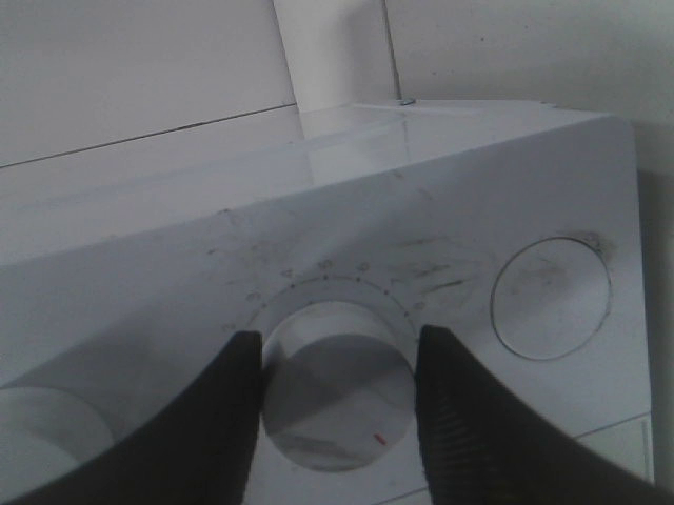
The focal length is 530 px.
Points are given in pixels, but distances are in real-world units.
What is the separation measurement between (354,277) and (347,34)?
1.325ft

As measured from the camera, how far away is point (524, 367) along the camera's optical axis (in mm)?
150

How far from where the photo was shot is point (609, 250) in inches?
5.77

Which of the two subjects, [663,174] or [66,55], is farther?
[66,55]

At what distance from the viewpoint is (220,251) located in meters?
0.13

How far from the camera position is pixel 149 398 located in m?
0.13

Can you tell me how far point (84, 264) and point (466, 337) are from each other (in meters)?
0.10

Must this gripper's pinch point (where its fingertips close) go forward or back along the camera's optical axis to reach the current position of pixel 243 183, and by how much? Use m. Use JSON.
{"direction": "forward", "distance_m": 0.031}

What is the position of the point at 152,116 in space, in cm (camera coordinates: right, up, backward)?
(-30.3, 19.1, -87.0)

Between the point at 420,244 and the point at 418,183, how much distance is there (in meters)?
0.02

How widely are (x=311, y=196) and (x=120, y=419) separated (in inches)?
2.84

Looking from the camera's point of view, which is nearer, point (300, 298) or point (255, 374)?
point (255, 374)

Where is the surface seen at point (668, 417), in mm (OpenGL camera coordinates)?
(115, -64, -184)

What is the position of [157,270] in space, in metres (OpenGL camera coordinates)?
(-0.042, -0.009, -0.124)

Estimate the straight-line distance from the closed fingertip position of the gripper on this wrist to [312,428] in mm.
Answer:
15

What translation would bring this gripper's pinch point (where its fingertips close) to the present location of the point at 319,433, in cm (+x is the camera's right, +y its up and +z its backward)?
(-0.4, -1.5, -0.1)

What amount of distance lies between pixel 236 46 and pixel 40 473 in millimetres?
854

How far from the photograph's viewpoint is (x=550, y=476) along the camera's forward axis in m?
0.07

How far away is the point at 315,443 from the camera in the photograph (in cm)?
12.2

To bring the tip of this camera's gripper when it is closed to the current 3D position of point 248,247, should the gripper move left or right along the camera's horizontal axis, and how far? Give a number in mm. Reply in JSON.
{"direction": "left", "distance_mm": 22}

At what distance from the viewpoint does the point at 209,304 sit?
12.8 cm

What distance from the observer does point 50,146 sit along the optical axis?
840 mm

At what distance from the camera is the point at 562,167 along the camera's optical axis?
13.9 centimetres

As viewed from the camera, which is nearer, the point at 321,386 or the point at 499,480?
the point at 499,480

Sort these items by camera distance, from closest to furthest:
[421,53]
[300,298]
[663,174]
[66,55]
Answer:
[300,298], [663,174], [421,53], [66,55]

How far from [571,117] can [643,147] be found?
0.03 metres

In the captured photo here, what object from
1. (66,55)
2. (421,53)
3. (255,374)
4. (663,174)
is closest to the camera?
(255,374)
